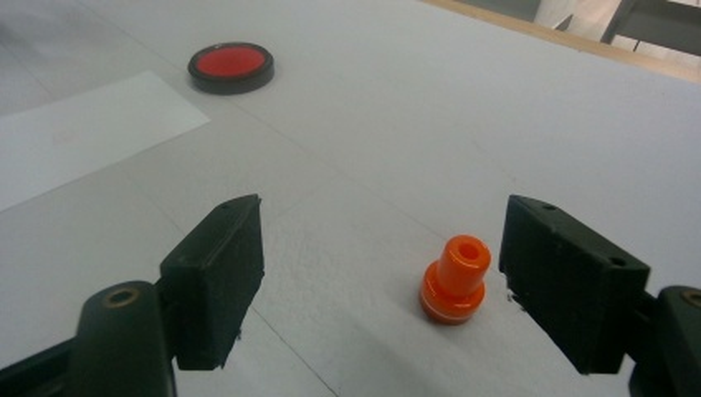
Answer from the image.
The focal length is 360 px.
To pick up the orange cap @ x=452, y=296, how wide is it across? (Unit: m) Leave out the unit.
0.024
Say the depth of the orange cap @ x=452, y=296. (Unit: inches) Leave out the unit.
5.8
